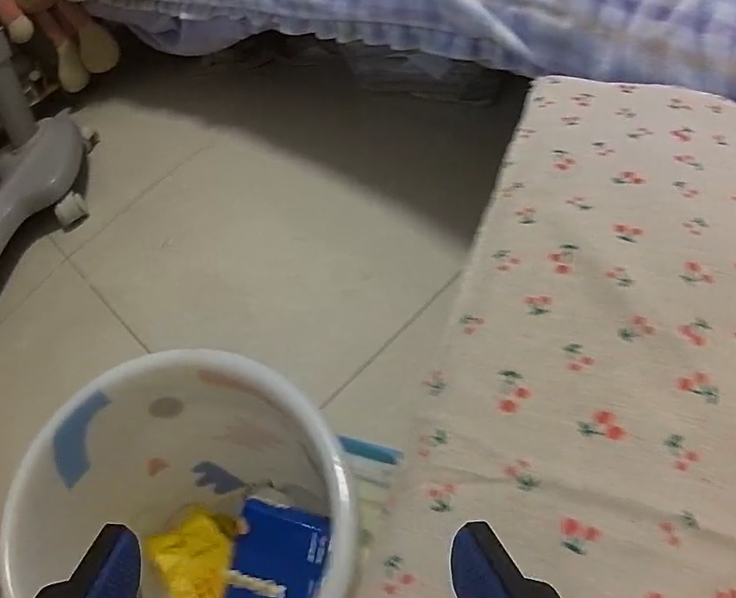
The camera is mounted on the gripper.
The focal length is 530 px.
How far away from the viewer does the blue carton seen at x=279, y=577 sit? Give it in inches. Answer in a sentence. Answer: The depth of the blue carton seen at x=279, y=577 is 11.0 inches.
Hey, which is nearer the camera, the point at x=695, y=553 or the white bin seen at x=174, y=537? Answer in a sentence. Answer: When the point at x=695, y=553 and the white bin seen at x=174, y=537 are compared by distance to the camera, the closer is the point at x=695, y=553.
Based on this photo, what's the distance between the blue carton seen at x=279, y=577 and the cherry-print cloth seen at x=683, y=322? Give it in inches. Answer in a sentence. Answer: The estimated distance from the cherry-print cloth seen at x=683, y=322 to the blue carton seen at x=279, y=577 is 10.2 inches.
I'd like the distance from the camera to the point at x=460, y=240. Give it in inches. Answer in a sentence. Answer: The estimated depth of the point at x=460, y=240 from the camera is 27.5 inches.
Find the distance between the yellow packet seen at x=199, y=577 and the camera. Give it in inches. Answer in a sentence. Answer: The scene depth at the yellow packet seen at x=199, y=577 is 12.7 inches.
